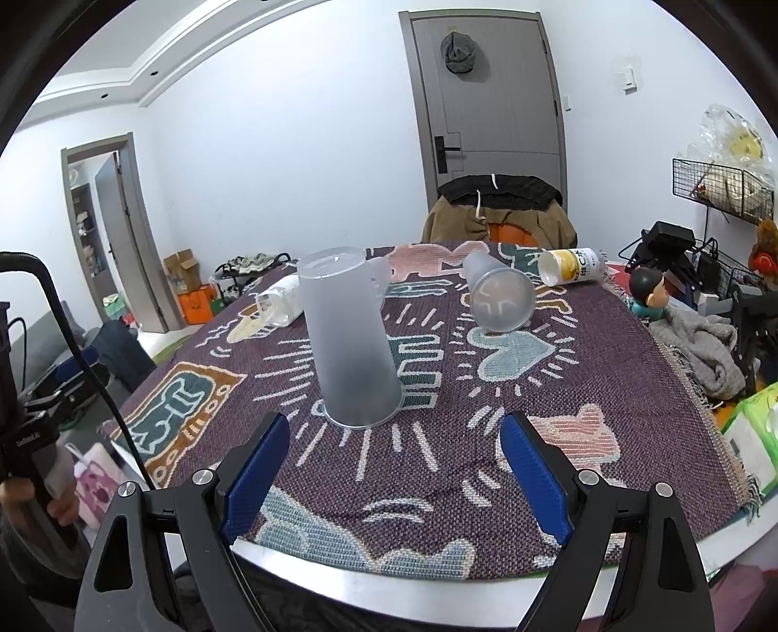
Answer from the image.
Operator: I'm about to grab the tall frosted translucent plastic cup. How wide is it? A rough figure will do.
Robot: 6 cm
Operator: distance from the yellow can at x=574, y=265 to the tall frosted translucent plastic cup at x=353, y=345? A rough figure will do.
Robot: 41 cm
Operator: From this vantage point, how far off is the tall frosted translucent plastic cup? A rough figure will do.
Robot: 24 cm
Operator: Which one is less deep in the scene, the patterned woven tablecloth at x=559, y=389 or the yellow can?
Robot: The patterned woven tablecloth
